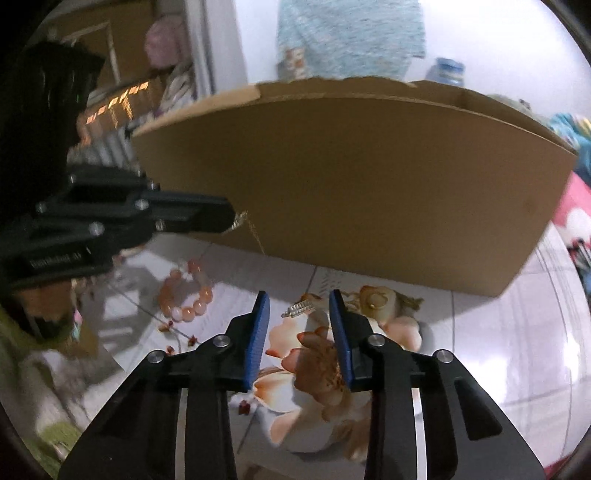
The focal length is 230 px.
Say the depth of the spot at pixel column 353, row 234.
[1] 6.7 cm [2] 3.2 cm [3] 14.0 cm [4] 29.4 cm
[3] 14.0 cm

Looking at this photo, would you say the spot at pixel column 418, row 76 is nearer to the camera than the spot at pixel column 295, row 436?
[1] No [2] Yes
[1] No

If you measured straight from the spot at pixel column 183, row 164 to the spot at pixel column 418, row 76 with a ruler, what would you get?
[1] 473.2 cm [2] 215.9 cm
[2] 215.9 cm

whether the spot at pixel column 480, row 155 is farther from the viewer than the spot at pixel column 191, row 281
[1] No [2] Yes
[1] No

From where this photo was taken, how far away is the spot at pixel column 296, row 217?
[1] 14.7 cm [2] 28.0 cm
[1] 14.7 cm

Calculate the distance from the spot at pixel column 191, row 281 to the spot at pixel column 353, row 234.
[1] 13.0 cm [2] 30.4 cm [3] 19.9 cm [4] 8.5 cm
[1] 13.0 cm

